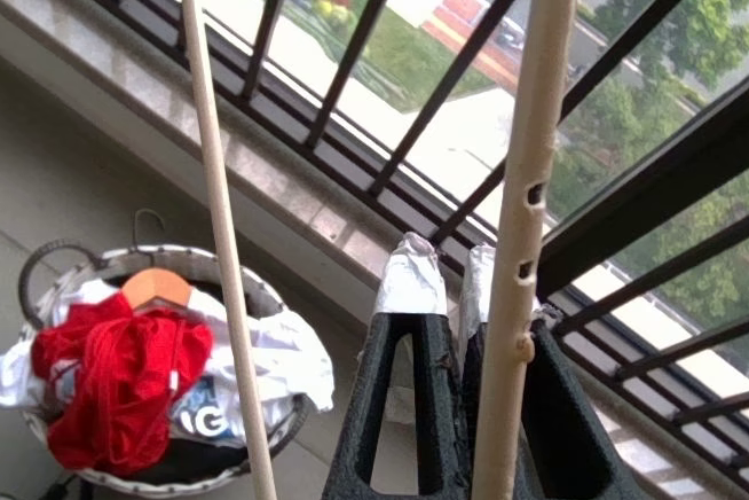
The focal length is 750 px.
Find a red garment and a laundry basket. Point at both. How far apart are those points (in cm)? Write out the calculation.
Red garment: pixel (127, 346), depth ~ 91.6 cm
Laundry basket: pixel (198, 467), depth ~ 98.2 cm
Difference across the image ~ 17.7 cm
Depth difference = 98.2 - 91.6 = 6.6 cm
Straight-line distance = sqrt(difference across the image**2 + depth difference**2) = sqrt(17.7**2 + 6.6**2) = 18.9 cm
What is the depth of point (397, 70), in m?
0.996
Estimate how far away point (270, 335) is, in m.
1.031
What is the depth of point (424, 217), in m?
1.188
